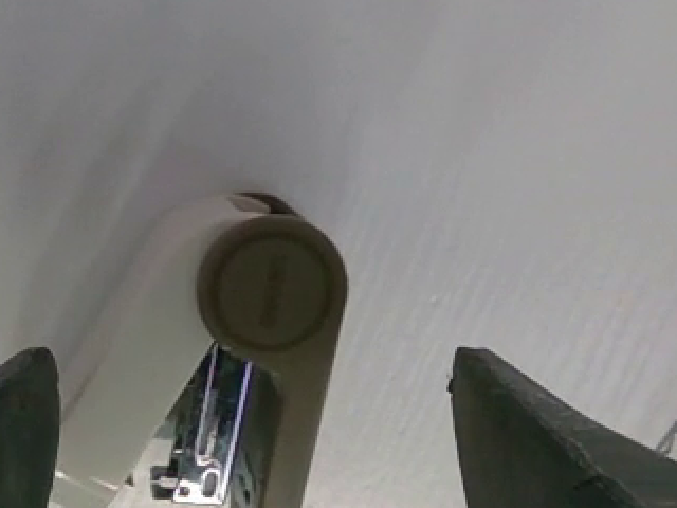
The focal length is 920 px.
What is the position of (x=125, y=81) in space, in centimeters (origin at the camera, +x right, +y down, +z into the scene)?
(-3.9, -3.1, 16.4)

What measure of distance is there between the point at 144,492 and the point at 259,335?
0.053 metres

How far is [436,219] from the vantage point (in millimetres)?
187

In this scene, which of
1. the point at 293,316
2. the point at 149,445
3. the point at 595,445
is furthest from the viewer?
the point at 149,445

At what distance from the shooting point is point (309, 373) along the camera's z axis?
15.7cm

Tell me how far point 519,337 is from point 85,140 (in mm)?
99

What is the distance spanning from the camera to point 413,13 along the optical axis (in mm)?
177

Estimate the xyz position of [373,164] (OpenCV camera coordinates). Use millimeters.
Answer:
(7, -18, 181)

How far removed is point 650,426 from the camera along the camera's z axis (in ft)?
0.698

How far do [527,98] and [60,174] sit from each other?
0.093 metres

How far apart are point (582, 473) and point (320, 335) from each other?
68 mm

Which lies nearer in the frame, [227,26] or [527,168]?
[227,26]

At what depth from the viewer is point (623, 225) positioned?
0.200 m

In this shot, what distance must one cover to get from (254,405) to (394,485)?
0.155 feet

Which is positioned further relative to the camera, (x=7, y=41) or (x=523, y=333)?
(x=523, y=333)

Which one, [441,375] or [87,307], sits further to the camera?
[441,375]

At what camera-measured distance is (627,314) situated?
0.671 feet

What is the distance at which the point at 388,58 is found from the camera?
0.177 m

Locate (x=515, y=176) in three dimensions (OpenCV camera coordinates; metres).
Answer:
(0.036, -0.016, 0.190)

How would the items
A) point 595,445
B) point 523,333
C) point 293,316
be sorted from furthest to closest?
point 523,333 → point 293,316 → point 595,445

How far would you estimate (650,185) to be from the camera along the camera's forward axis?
0.199 meters

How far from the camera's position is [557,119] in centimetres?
19.0
